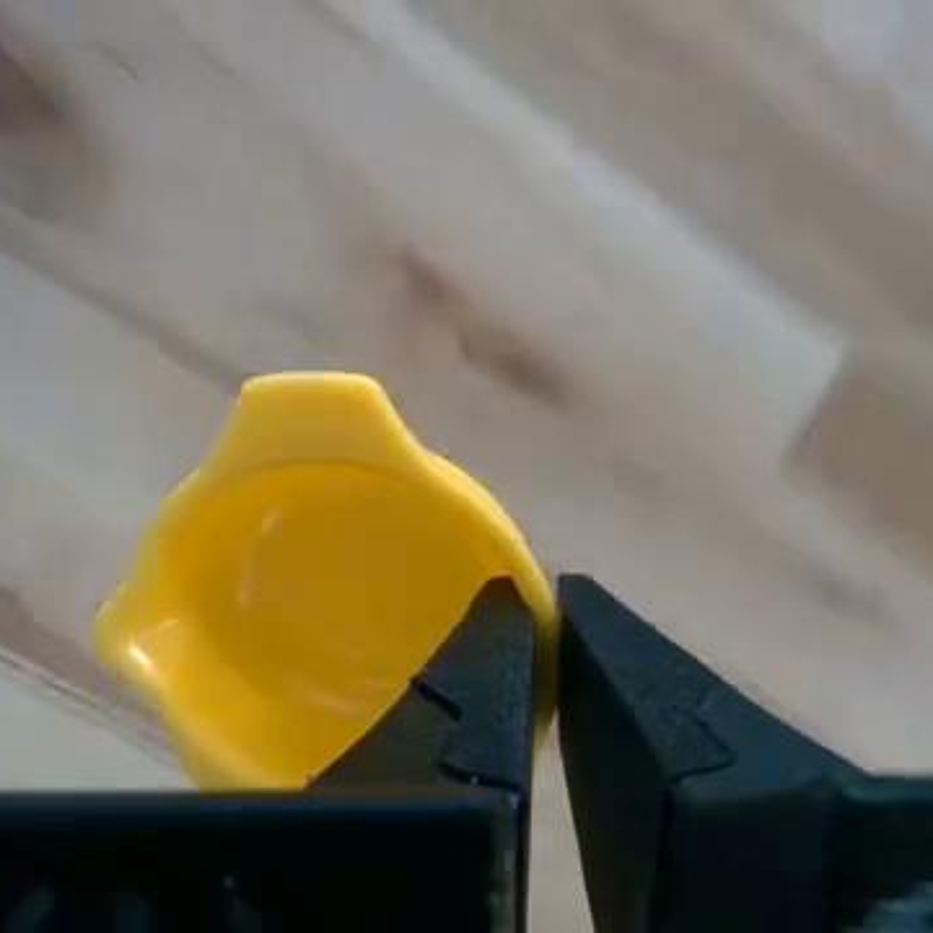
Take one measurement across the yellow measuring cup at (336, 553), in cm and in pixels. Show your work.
True size ≈ 5.0 cm
Opposite edges: (149, 699), (450, 465)
Size in the image = √((450 − 149)² + (699 − 465)²) = 381 px
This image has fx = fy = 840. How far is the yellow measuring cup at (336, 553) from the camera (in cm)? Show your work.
Depth = focal length × true size ÷ size in the image = 840 × 5.0 ÷ 381 = 11.0 cm
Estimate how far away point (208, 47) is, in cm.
18.4
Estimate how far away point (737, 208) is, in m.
0.21
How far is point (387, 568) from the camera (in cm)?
11.4
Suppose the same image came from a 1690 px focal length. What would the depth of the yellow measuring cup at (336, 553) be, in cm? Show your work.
Depth = focal length × true size ÷ size in the image = 1690 × 5.0 ÷ 381 = 22.2 cm
